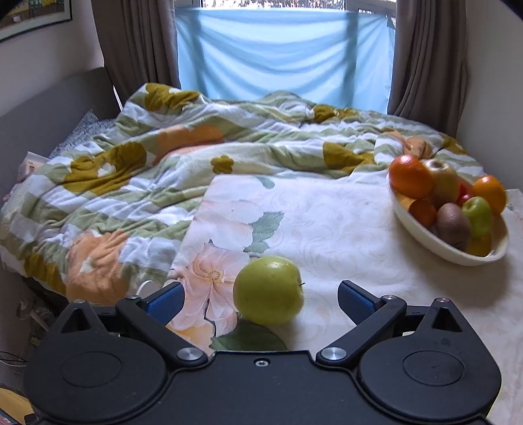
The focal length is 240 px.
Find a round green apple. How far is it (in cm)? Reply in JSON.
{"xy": [268, 289], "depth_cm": 16.3}
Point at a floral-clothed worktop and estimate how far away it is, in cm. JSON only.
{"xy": [343, 229], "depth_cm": 26.1}
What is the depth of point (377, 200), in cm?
29.6
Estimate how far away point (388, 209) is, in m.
0.283
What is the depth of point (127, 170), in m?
0.737
